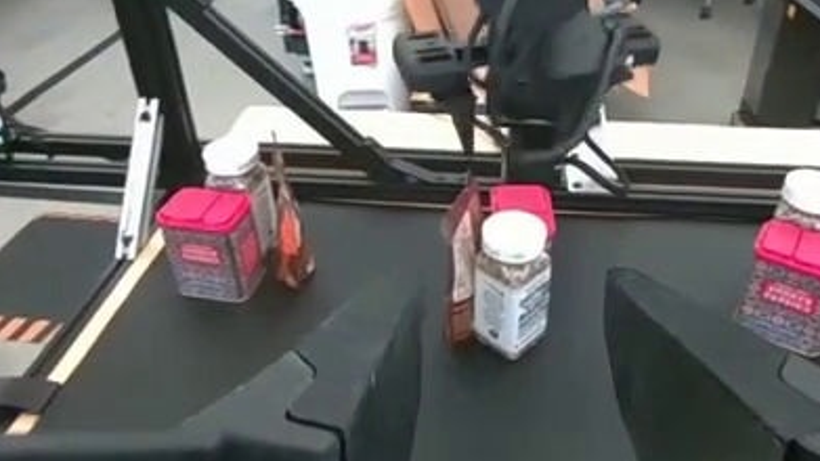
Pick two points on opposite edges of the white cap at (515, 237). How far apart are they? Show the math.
Physical size ≈ 4.4 cm
Edges: (483, 237), (546, 237)
Apparent size = 546 − 483 = 63 px
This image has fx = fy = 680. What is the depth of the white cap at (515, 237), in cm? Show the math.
Distance = focal length × physical size / apparent size = 680 × 4.4 / 63 = 47.5 cm
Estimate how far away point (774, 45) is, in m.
2.361
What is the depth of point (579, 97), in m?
0.402
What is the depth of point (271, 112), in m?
0.826
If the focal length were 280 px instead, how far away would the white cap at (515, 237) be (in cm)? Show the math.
Distance = focal length × physical size / apparent size = 280 × 4.4 / 63 = 19.6 cm
